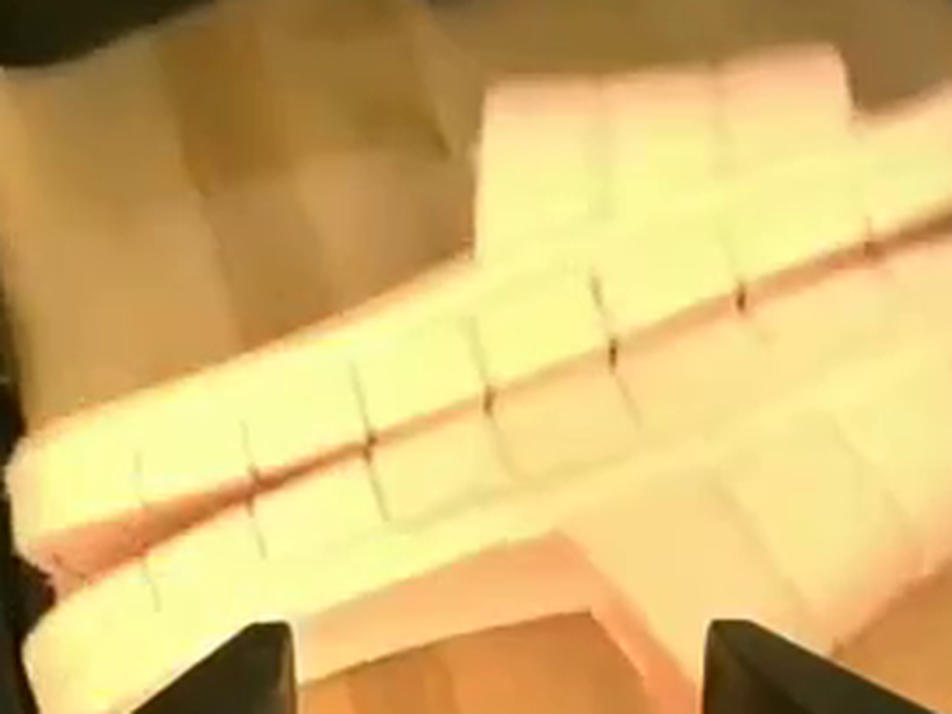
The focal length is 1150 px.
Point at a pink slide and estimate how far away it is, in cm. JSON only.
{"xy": [691, 414], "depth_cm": 19.5}
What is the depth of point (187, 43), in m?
0.351
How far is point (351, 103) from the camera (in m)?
0.336
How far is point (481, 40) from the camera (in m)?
0.336
